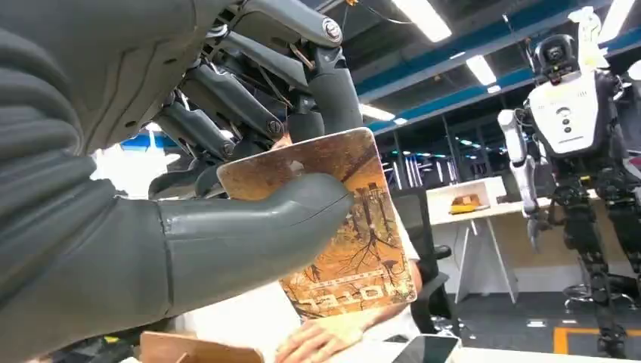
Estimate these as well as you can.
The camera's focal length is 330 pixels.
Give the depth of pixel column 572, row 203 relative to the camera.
around 138 cm
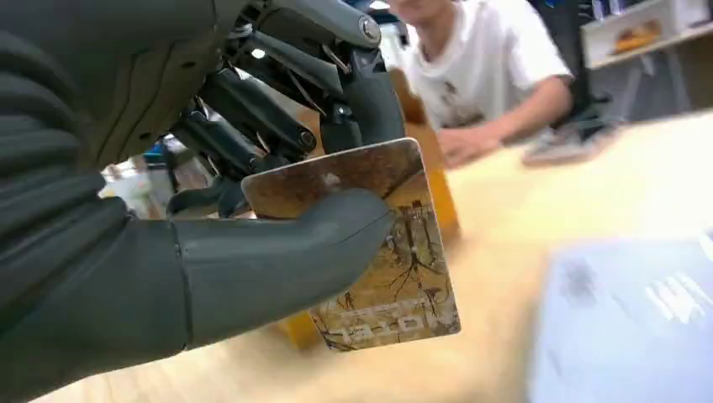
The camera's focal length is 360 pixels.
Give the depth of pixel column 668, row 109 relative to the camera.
around 185 cm
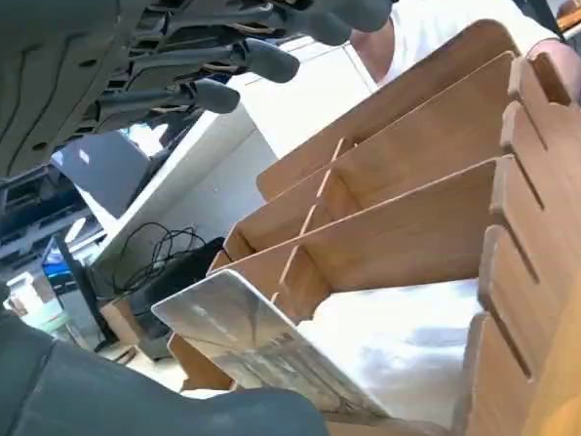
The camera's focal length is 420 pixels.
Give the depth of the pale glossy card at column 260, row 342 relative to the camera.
around 10 cm
